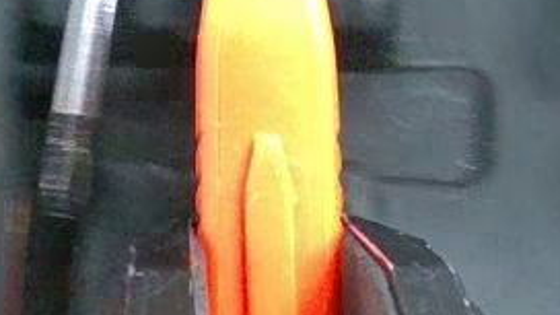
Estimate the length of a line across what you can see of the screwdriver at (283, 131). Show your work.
Physical size ≈ 1.6 cm
Edges: (198, 135), (338, 129)
Size in pixels = √((338 - 198)² + (135 - 129)²) = 140 px
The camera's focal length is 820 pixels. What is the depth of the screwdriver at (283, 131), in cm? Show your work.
Depth = focal length · physical size / size in pixels = 820 · 1.6 / 140 = 9.4 cm
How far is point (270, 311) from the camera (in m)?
0.09
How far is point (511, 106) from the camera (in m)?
0.12
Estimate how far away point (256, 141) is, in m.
0.09
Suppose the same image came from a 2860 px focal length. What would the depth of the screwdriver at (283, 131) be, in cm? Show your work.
Depth = focal length · physical size / size in pixels = 2860 · 1.6 / 140 = 32.7 cm
